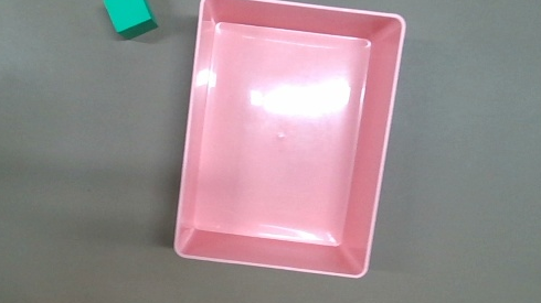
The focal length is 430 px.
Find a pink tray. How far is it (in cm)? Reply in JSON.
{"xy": [382, 139], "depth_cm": 52.1}
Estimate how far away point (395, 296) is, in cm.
63.0
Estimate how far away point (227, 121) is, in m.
0.607
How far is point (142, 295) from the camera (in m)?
0.642
